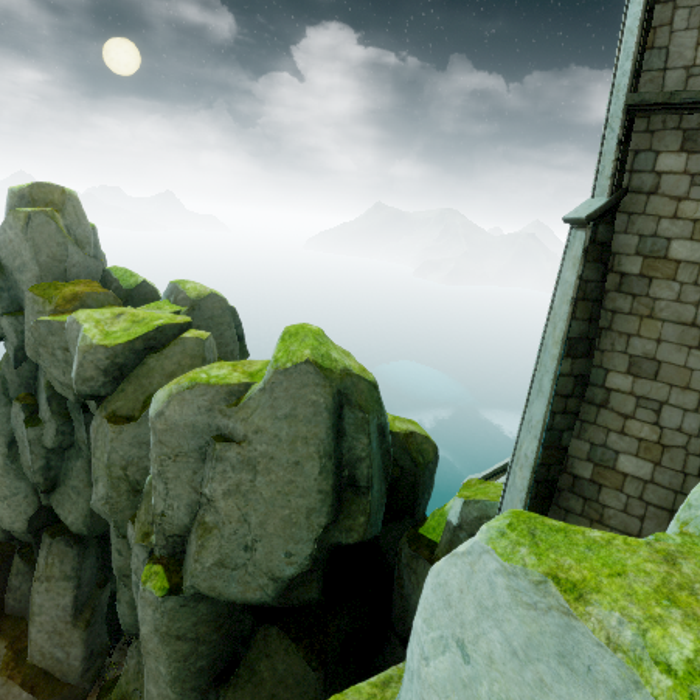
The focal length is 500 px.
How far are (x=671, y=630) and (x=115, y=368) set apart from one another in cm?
1324

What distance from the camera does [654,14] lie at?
7.89 meters

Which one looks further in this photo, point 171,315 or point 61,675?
point 61,675

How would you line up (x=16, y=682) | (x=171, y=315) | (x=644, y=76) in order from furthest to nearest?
(x=16, y=682), (x=171, y=315), (x=644, y=76)

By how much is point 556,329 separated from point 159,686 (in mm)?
11460

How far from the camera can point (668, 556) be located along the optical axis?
206 inches

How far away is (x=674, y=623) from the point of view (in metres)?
4.32

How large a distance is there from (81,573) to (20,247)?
12.8m

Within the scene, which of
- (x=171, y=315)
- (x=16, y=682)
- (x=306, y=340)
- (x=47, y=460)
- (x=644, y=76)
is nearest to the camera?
(x=644, y=76)

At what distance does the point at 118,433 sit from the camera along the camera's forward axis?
44.1ft

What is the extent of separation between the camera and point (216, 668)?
11.7 meters

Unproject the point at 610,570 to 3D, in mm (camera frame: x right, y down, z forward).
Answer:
(2506, 2091, 4989)

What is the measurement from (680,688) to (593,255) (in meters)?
6.82

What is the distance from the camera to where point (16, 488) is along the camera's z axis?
19.8 meters

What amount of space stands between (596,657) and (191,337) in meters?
12.5

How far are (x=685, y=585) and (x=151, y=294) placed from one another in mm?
18768

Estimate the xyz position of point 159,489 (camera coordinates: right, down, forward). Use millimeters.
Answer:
(-4147, 2966, 11057)

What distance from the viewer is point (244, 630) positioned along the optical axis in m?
11.5

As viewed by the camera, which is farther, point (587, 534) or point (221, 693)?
point (221, 693)

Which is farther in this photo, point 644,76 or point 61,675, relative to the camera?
point 61,675

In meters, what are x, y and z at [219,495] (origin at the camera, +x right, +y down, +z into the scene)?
(-2.66, 2.91, 10.40)

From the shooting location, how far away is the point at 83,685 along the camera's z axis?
2071 cm

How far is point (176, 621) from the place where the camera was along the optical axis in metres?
10.8
